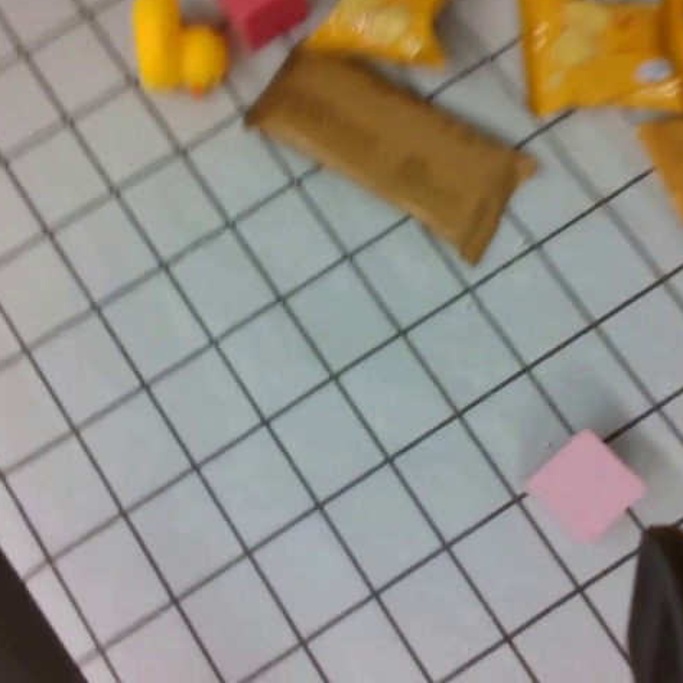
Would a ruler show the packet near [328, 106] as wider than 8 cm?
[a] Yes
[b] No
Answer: b
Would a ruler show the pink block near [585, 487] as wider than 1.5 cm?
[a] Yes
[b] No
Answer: a
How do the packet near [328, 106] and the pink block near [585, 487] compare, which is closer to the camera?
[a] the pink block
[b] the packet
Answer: a
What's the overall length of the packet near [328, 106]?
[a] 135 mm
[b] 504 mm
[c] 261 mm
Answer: a
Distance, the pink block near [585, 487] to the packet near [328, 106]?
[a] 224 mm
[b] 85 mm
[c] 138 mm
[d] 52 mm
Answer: a
